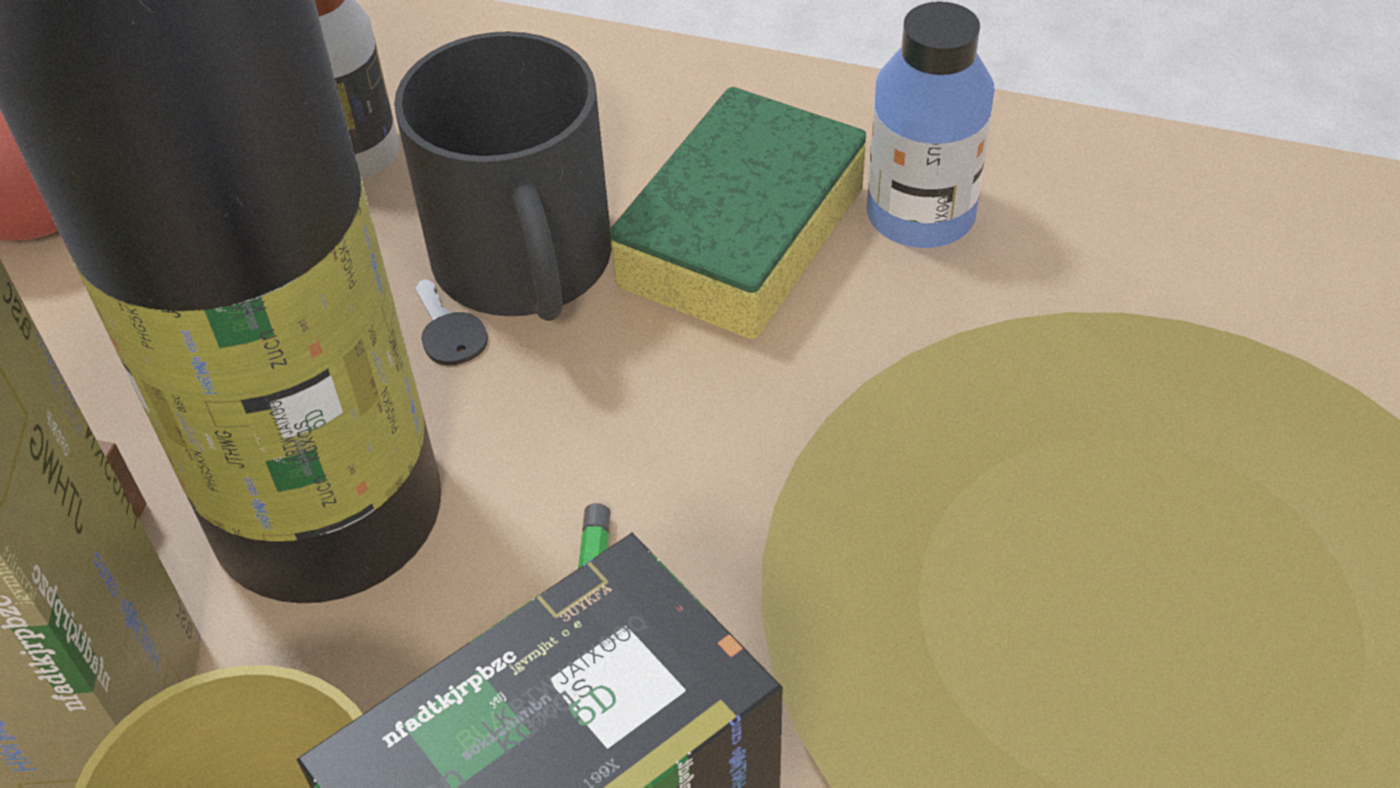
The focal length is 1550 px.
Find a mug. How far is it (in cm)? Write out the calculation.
Pixel: (513, 190)
Endpoints: (488, 32), (517, 315)
Apparent size = √((517 - 488)² + (315 - 32)²) = 284 px
Actual size ≈ 11.6 cm
Distance from the camera = focal length · actual size / apparent size = 1550 · 11.6 / 284 = 63.3 cm
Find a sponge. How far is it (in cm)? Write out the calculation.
Pixel: (739, 211)
Endpoints: (669, 157), (812, 259)
Apparent size = √((812 - 669)² + (259 - 157)²) = 176 px
Actual size ≈ 7.4 cm
Distance from the camera = focal length · actual size / apparent size = 1550 · 7.4 / 176 = 65.2 cm
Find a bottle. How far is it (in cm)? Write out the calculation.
Pixel: (930, 129)
Endpoints: (873, 116), (988, 132)
Apparent size = √((988 - 873)² + (132 - 116)²) = 116 px
Actual size ≈ 4.7 cm
Distance from the camera = focal length · actual size / apparent size = 1550 · 4.7 / 116 = 62.8 cm
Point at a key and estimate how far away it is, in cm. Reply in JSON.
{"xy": [449, 331], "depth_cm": 63.8}
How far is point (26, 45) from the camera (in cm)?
37.9
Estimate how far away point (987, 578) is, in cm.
55.2
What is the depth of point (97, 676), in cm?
45.1
